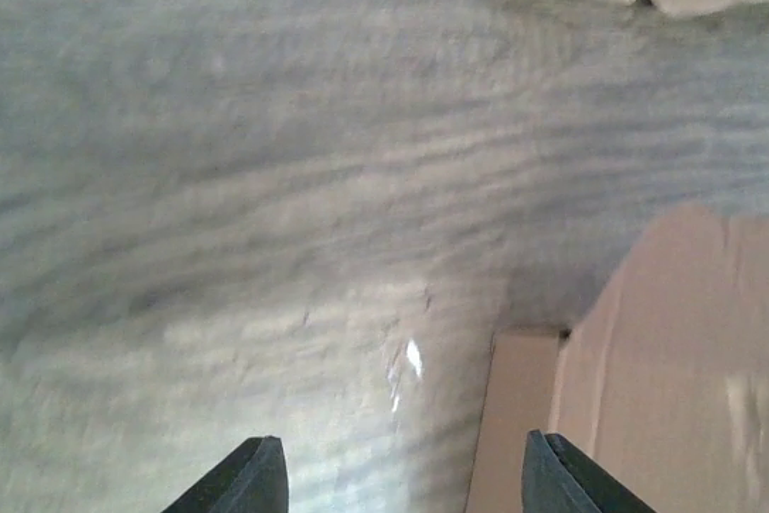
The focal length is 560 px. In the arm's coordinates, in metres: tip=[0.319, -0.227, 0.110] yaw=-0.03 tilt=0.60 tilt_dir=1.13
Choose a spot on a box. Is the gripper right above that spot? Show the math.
Box: pixel (700, 381)
Going straight down, the gripper lands at: (326, 397)
Error right in the picture ≈ 0.083 m
Error up in the picture ≈ 0.009 m
Picture right, in the arm's axes = (cos(yaw), sin(yaw)) = (cos(-0.03), sin(-0.03)) = (1.000, -0.030)
Picture up, in the arm's axes = (-sin(yaw), cos(yaw)) = (0.030, 1.000)
Move = error right * picture right + error up * picture up = 0.083 * (1.000, -0.030) + 0.009 * (0.030, 1.000) = (0.083, 0.007) m
Target = tip + move = (0.319, -0.227) + (0.083, 0.007) = (0.402, -0.220) m
Length of the move = sqrt(0.083^2 + 0.007^2) = 0.083 m
Lined up (within 0.02 m)? 0.083 >= 0.02, so no
